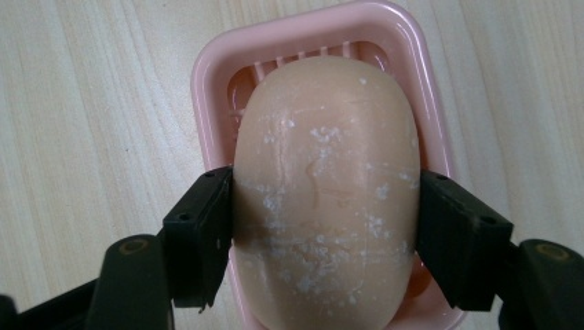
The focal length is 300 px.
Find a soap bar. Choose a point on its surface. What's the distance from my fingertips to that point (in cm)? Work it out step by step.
Where the fingertips would meet: pixel (315, 182), depth: about 11.2 cm
Soap bar: pixel (327, 164), depth: about 7.2 cm
Ahead = object depth - fingertip depth = 7.2 - 11.2 = -4.0 cm
Right of the fingertips: about 0.0 cm
Down from the fingertips: about -0.7 cm
Distance = sqrt(ahead^2 + right^2 + down^2) = sqrt((-4.0)^2 + 0.0^2 + (-0.7)^2) = 4.1 cm
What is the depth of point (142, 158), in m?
0.143
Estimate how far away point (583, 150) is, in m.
0.129
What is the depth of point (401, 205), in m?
0.076
